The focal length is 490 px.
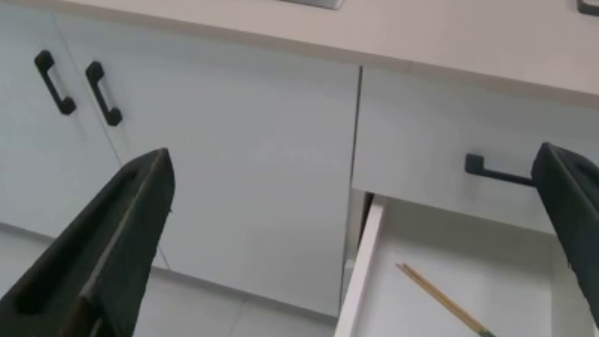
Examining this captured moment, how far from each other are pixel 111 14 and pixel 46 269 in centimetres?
49.9

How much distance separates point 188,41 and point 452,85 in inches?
11.15

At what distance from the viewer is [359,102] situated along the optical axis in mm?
534

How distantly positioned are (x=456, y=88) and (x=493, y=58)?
0.145 ft

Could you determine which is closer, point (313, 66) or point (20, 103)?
point (313, 66)

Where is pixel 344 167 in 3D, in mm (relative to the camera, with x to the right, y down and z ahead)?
(57, -1, 625)

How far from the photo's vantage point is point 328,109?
21.80 inches

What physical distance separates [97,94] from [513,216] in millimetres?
556

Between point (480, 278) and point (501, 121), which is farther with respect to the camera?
point (480, 278)

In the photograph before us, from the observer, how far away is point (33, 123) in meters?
0.77

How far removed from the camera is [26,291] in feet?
0.27

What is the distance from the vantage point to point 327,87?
0.53 meters

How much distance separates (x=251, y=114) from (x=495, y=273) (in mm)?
473

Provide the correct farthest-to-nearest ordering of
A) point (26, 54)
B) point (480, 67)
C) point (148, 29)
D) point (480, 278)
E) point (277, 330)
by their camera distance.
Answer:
point (277, 330) > point (480, 278) > point (26, 54) > point (148, 29) > point (480, 67)

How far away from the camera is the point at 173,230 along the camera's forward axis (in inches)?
35.29

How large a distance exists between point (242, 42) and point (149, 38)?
0.395 feet

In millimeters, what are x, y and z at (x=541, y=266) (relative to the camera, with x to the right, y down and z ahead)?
(395, 160, 770)

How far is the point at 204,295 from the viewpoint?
1.09 metres

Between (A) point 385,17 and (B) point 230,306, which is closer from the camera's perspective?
(A) point 385,17

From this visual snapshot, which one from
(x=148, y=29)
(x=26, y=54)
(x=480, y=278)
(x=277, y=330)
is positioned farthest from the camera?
(x=277, y=330)

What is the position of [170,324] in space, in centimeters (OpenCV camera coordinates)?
(-28.4, 34.1, 105.7)

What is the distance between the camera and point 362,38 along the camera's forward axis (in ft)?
1.59

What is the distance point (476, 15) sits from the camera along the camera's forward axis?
51.9 centimetres
